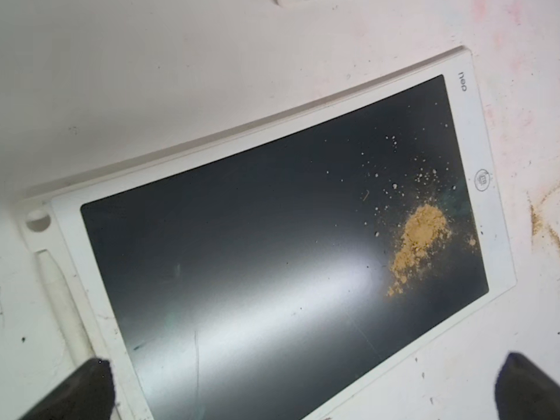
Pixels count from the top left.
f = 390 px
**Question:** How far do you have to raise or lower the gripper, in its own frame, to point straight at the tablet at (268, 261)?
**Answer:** You'd move 4.9 cm down.

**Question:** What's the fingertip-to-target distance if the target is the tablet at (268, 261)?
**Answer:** Distance is 10.8 cm.

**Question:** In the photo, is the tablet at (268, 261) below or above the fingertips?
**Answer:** In the photo, the tablet at (268, 261) is above the fingertips.

